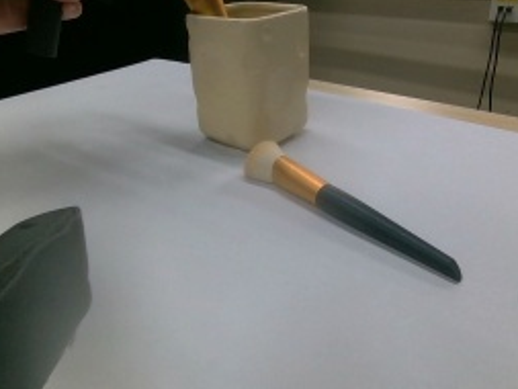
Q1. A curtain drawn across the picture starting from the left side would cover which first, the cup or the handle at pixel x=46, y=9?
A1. the handle

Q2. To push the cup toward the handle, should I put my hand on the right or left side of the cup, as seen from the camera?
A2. right

